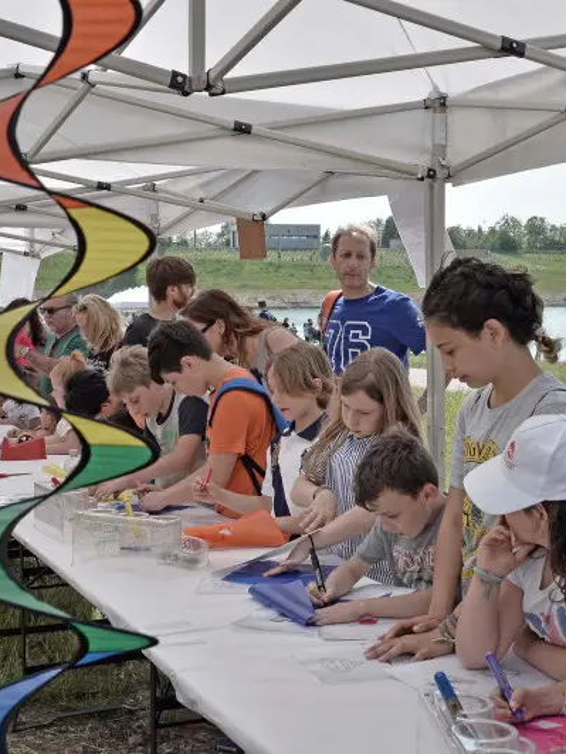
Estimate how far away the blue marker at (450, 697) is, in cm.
161.9
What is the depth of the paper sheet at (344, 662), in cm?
186.8
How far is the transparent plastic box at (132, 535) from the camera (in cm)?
279.1
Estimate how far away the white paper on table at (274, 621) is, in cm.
215.0
